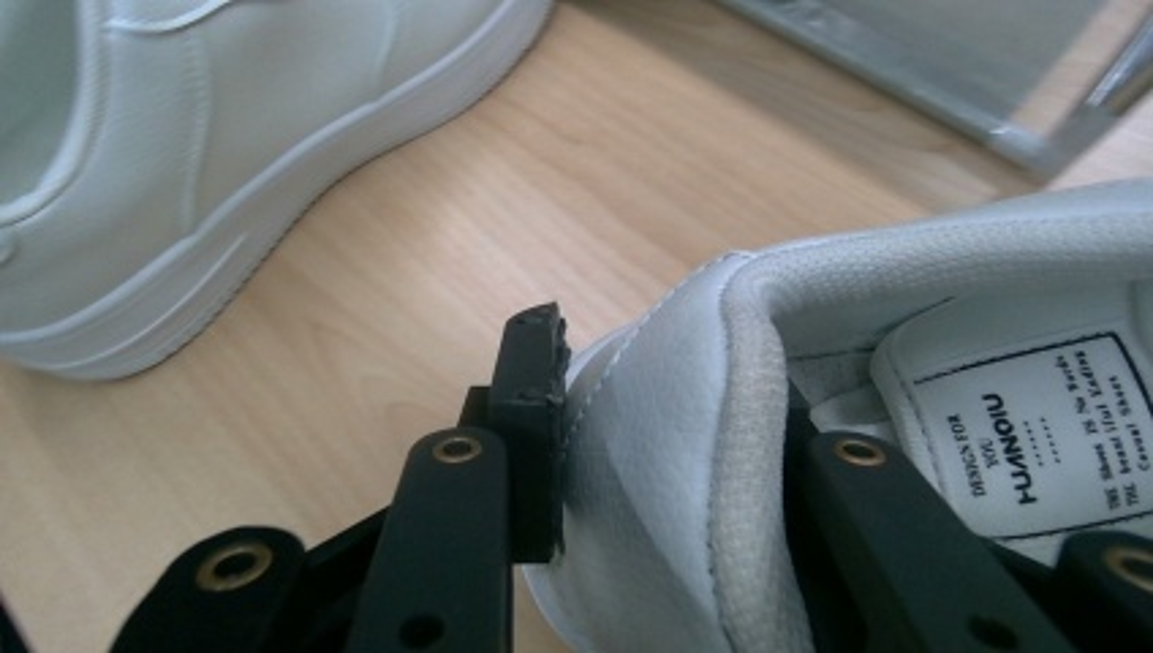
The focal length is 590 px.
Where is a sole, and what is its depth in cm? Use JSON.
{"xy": [121, 336], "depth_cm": 19.9}
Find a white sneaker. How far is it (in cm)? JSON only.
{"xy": [194, 110], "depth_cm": 17.5}
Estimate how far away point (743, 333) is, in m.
0.08
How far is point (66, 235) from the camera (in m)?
0.17
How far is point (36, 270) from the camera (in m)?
0.17
